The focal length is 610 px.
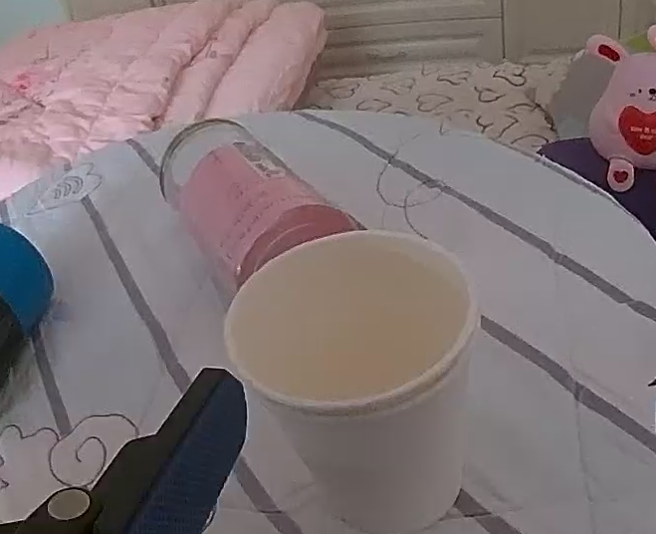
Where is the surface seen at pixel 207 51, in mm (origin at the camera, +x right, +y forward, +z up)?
(-277, 1275, 461)

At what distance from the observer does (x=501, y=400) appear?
241mm

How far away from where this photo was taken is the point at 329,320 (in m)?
0.179

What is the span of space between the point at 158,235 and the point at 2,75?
1312mm

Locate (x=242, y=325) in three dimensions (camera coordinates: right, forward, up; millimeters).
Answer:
(-25, 179, -17)

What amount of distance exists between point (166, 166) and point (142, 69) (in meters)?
0.918

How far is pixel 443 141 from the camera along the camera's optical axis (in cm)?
41.1

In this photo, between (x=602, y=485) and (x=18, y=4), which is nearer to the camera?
(x=602, y=485)

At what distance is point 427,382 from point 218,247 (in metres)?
0.162

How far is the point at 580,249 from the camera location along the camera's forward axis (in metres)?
0.300

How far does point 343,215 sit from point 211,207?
0.221ft

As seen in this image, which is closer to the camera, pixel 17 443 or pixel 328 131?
pixel 17 443

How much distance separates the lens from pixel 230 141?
33.4 cm

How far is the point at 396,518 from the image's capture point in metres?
0.196

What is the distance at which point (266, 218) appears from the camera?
0.270 m

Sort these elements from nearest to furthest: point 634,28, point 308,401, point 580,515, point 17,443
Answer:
1. point 308,401
2. point 580,515
3. point 17,443
4. point 634,28

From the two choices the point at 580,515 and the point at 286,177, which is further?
the point at 286,177

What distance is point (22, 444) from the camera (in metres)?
0.273

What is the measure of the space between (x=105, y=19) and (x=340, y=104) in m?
0.730

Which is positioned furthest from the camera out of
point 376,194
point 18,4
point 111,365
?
point 18,4

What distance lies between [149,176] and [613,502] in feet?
1.247

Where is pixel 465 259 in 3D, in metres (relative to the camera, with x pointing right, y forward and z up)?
(0.071, 0.313, 0.004)

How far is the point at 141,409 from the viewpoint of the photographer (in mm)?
278
